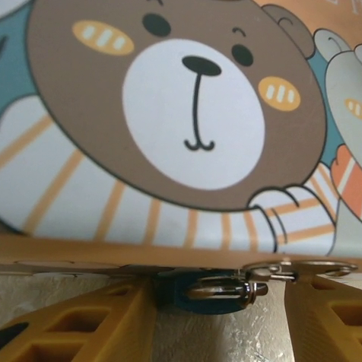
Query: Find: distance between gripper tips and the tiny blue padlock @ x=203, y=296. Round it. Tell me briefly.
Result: The distance from the fingertips to the tiny blue padlock @ x=203, y=296 is 2 cm.
